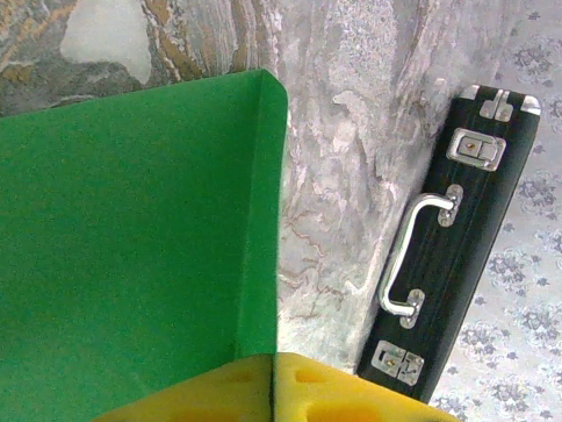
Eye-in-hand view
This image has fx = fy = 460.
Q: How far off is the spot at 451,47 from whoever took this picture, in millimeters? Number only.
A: 320
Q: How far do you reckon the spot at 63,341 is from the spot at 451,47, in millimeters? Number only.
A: 314
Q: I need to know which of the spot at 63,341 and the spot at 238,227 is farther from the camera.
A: spot at 238,227
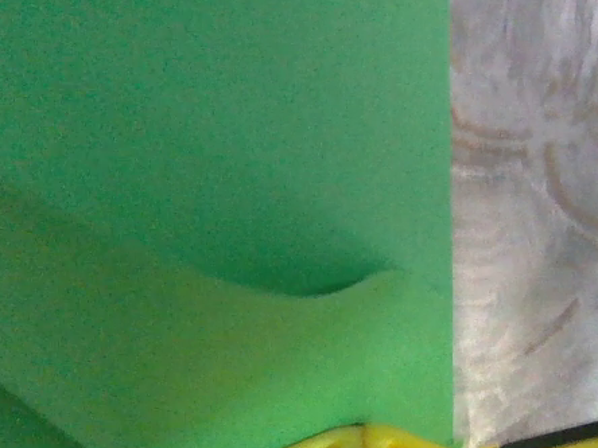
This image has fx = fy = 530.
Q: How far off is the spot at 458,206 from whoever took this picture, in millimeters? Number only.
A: 90
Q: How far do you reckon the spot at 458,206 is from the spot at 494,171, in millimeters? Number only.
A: 11
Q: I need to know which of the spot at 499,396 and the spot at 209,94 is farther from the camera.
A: spot at 499,396
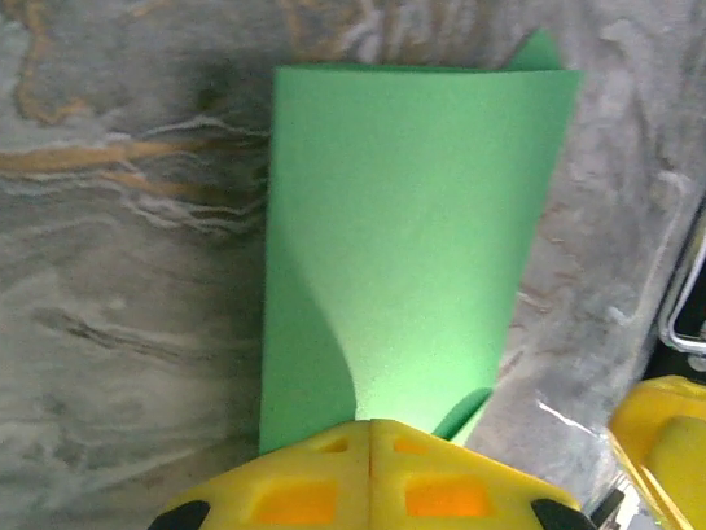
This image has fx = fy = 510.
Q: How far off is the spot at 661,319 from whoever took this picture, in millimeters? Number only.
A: 309
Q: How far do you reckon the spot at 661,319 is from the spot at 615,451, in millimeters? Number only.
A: 205
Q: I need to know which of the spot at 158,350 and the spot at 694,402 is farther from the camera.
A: spot at 694,402
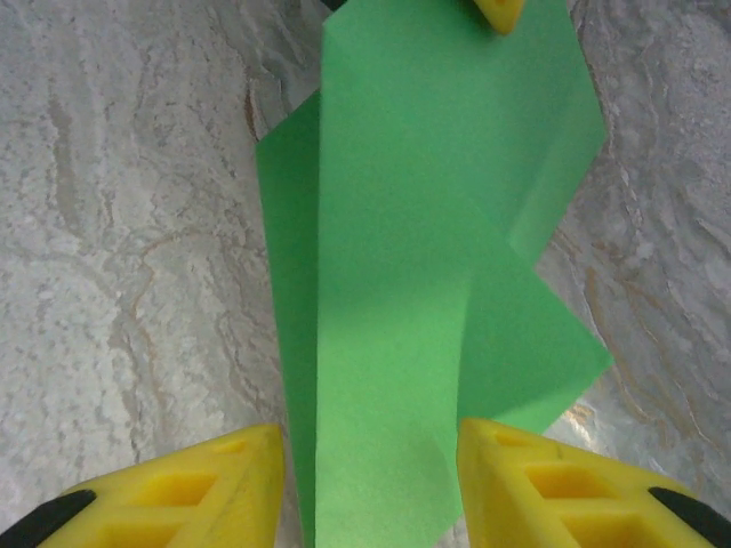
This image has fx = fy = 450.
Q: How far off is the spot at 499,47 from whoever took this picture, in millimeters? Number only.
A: 123
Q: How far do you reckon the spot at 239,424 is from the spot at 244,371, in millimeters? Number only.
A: 14
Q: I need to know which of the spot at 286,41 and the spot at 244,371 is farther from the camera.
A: spot at 286,41
